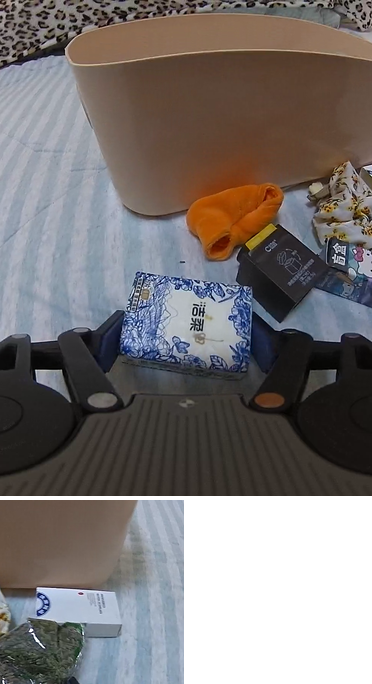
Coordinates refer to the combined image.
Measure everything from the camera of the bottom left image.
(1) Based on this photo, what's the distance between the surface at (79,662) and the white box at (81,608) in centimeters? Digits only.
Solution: 3.7
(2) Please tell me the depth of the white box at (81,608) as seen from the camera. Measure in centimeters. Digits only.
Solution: 18.3
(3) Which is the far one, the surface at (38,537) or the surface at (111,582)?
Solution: surface at (111,582)
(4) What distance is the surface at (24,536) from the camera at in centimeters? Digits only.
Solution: 15.7
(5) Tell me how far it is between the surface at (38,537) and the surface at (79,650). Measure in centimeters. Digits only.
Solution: 7.3
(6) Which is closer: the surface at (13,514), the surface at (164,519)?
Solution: surface at (13,514)
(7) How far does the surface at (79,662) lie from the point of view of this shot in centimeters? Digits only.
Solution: 17.0
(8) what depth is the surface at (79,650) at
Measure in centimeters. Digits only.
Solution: 13.8
